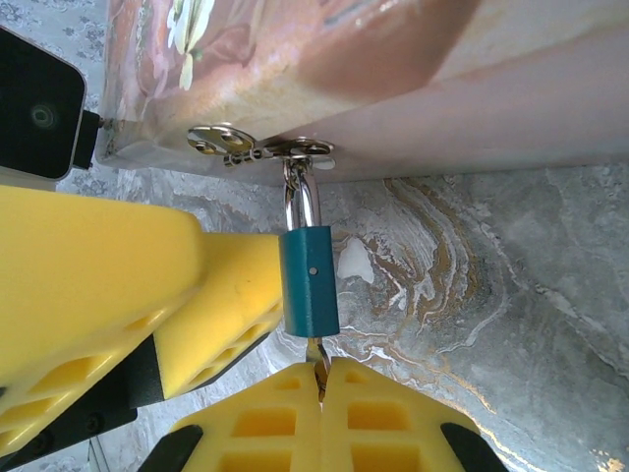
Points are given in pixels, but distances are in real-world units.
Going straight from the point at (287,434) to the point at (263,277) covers 5 centimeters.
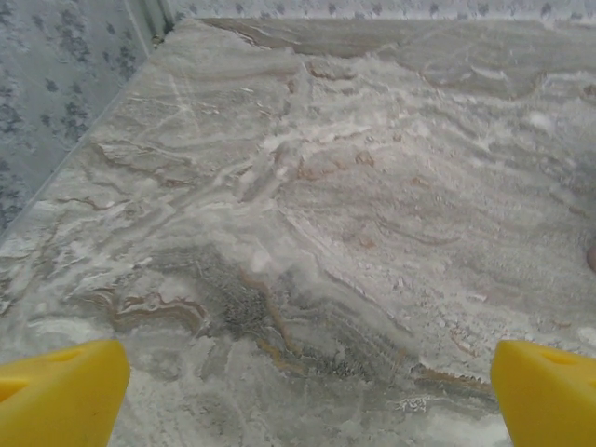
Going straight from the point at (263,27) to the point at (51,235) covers 31 centimeters.
